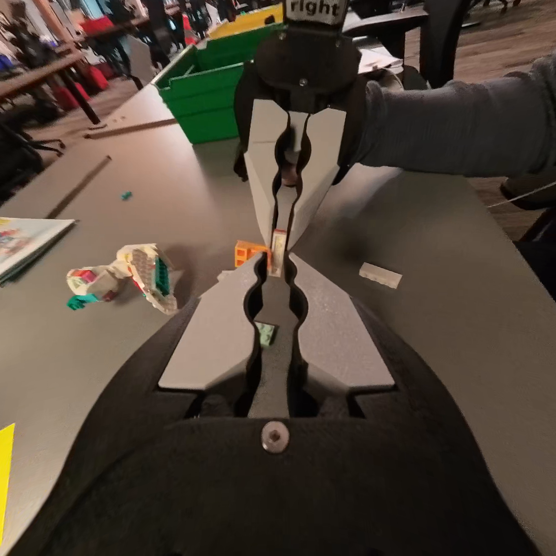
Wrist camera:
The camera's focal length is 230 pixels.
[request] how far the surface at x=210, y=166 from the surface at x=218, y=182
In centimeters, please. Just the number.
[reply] 5.6
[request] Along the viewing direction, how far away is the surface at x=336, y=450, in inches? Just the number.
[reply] 1.9
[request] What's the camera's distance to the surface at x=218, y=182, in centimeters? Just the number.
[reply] 35.2
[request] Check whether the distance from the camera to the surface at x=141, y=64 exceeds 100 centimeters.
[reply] Yep
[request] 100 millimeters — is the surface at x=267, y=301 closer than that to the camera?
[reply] Nope
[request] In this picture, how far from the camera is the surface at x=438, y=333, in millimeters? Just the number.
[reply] 168
